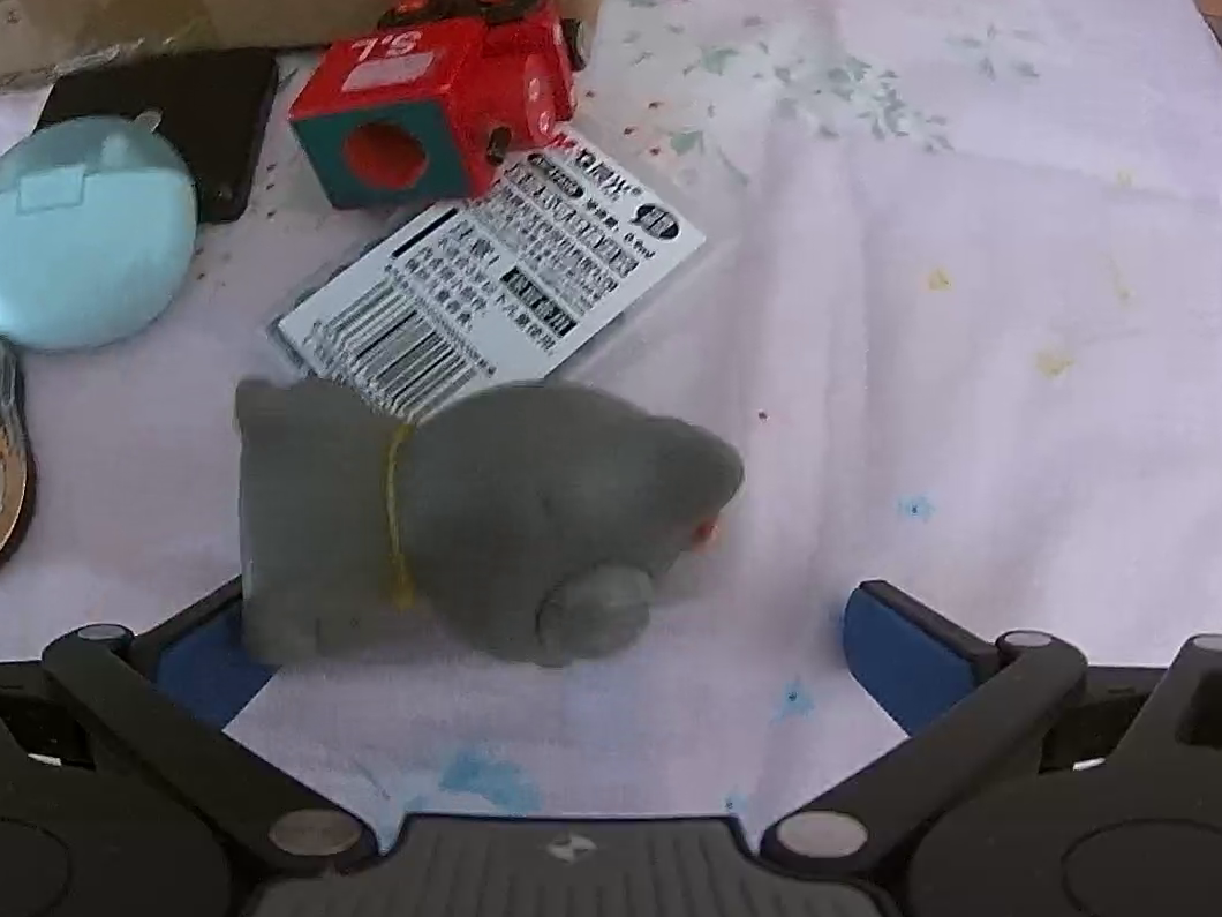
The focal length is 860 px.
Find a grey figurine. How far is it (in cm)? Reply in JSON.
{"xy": [474, 530], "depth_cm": 11.6}
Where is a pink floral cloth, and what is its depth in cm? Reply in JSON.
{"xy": [1004, 241], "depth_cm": 18.7}
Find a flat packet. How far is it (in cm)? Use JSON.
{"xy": [497, 276], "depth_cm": 16.8}
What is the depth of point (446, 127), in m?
0.16
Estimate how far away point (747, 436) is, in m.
0.17
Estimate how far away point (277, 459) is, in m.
0.12
